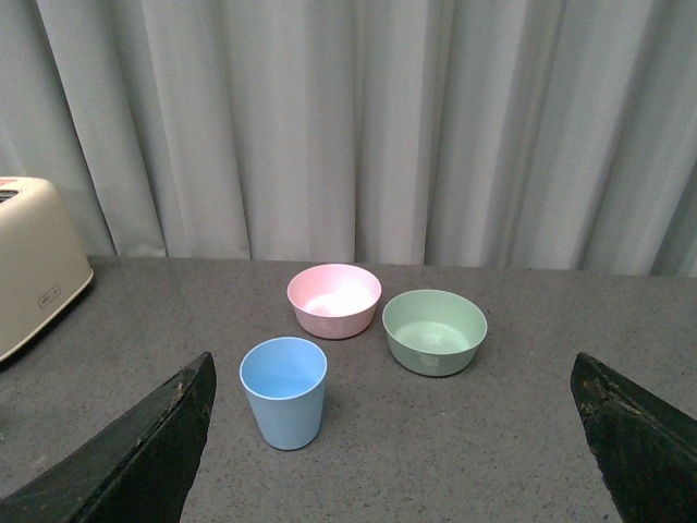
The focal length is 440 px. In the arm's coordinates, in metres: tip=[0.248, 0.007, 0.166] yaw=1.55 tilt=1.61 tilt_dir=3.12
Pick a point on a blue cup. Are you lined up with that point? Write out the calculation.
Blue cup: pixel (284, 369)
Going straight down, the gripper lands: below the image
Error right in the image ≈ -0.080 m
Error up in the image ≈ 0.251 m
Image right, in the arm's axes = (cos(yaw), sin(yaw)) = (cos(1.55), sin(1.55)) = (0.021, 1.000)
Image up, in the arm's axes = (-sin(yaw), cos(yaw)) = (-1.000, 0.021)
Move = error right · image right + error up · image up = -0.080 · (0.021, 1.000) + 0.251 · (-1.000, 0.021) = (-0.253, -0.075) m
Goal = tip + move = (0.248, 0.007) + (-0.253, -0.075) = (-0.005, -0.068) m
Distance to move = √((-0.253)² + (-0.075)²) = 0.264 m
Lined up (within 0.02 m)? 0.264 ≥ 0.02, so no
